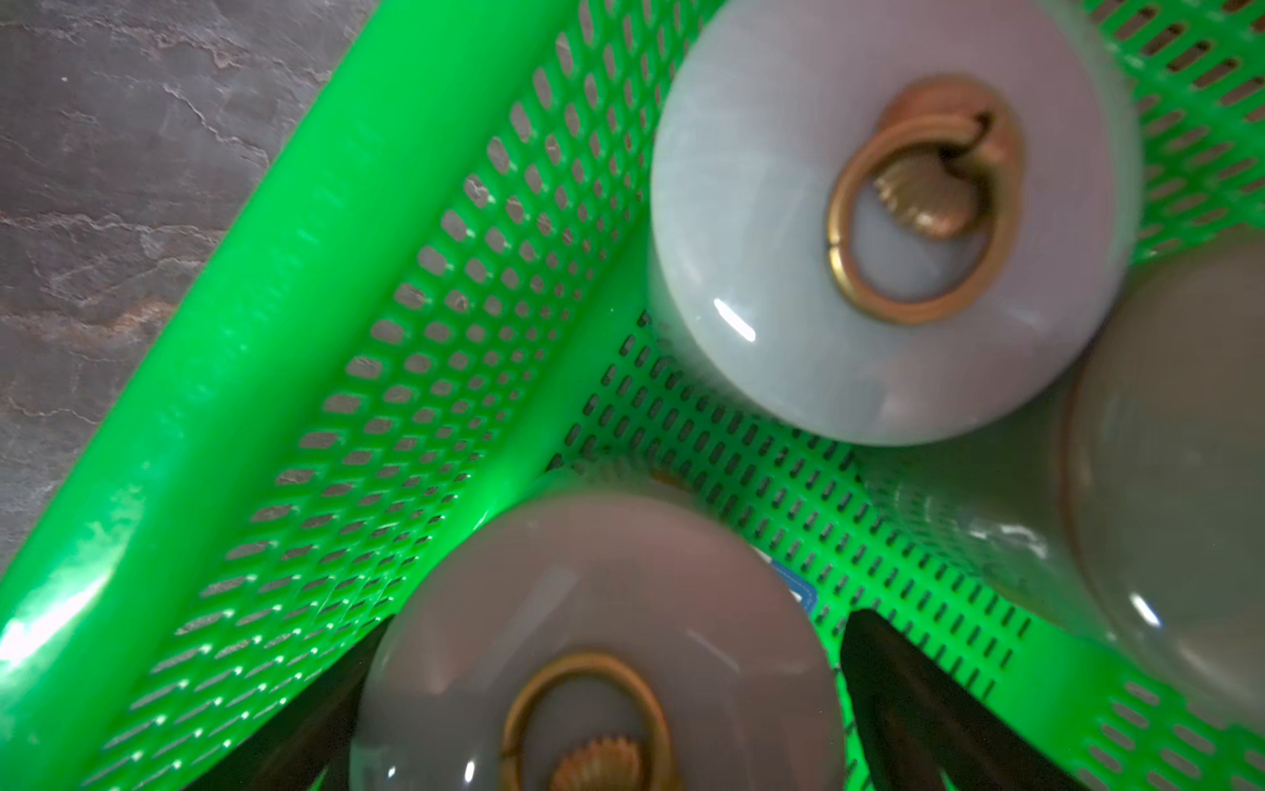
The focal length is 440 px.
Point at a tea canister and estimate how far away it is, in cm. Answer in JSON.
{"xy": [595, 616], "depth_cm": 6.5}
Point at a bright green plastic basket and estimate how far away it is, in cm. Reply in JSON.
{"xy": [225, 355], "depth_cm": 6.5}
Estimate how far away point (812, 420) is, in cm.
7.6
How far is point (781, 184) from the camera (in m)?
0.067
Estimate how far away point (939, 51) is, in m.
0.065
